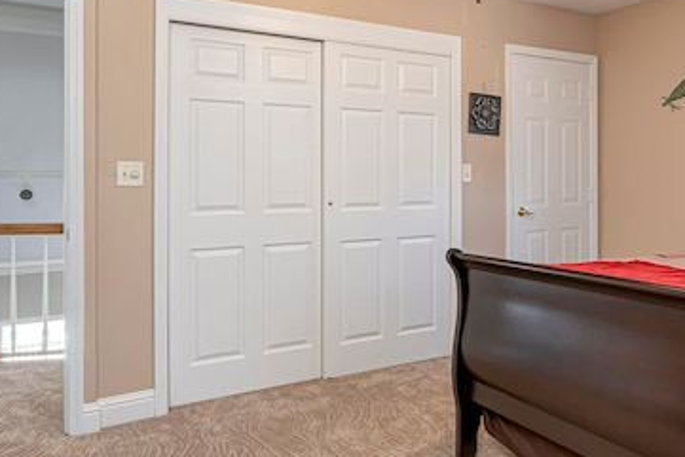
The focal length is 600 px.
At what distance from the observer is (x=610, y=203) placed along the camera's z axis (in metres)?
4.43

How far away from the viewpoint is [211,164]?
10.4ft

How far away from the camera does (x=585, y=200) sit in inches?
175

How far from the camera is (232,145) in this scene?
10.6 feet

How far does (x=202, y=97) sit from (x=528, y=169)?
230 cm

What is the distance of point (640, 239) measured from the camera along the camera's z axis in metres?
4.20

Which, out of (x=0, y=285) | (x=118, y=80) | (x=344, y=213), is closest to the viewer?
(x=118, y=80)

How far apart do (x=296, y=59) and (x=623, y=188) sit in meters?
2.59

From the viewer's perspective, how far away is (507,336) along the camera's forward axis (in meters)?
2.09

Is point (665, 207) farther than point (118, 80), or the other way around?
point (665, 207)

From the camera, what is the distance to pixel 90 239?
2.83 meters

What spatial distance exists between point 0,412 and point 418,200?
2.56 meters

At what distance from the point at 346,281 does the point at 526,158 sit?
1.62 metres

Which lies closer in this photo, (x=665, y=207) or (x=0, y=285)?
(x=665, y=207)

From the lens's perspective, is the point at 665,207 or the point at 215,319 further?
the point at 665,207

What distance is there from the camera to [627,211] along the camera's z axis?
4.30 meters

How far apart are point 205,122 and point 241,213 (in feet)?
1.69

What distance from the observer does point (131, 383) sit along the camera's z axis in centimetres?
296

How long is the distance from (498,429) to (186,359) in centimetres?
165

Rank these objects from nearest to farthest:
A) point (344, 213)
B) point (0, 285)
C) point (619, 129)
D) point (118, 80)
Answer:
1. point (118, 80)
2. point (344, 213)
3. point (619, 129)
4. point (0, 285)

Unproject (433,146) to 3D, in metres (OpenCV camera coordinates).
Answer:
(0.59, -0.52, 3.80)

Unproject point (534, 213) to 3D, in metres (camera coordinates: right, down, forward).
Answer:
(1.36, -0.11, 4.19)

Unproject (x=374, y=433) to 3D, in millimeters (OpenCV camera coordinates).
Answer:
(149, 926, 2699)
